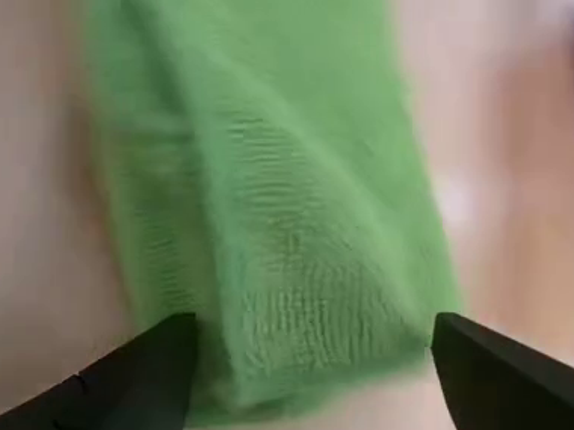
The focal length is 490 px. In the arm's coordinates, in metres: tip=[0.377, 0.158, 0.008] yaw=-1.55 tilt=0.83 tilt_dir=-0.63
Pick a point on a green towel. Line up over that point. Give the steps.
Green towel: pixel (277, 228)
Where the gripper would land: (260, 339)
Gap right in the image: about -0.002 m
Gap up in the image: about 0.028 m
Image right, in the arm's axes = (cos(yaw), sin(yaw)) = (cos(-1.55), sin(-1.55)) = (0.021, -1.000)
Image up, in the arm's axes = (-sin(yaw), cos(yaw)) = (1.000, 0.021)
Move = gap right * image right + gap up * image up = -0.002 * (0.021, -1.000) + 0.028 * (1.000, 0.021) = (0.028, 0.003) m
New position = tip + move = (0.377, 0.158) + (0.028, 0.003) = (0.405, 0.161) m
Distance to move = sqrt(0.028^2 + 0.003^2) = 0.028 m
Already lined up (within 0.02 m)? 0.028 >= 0.02, so no
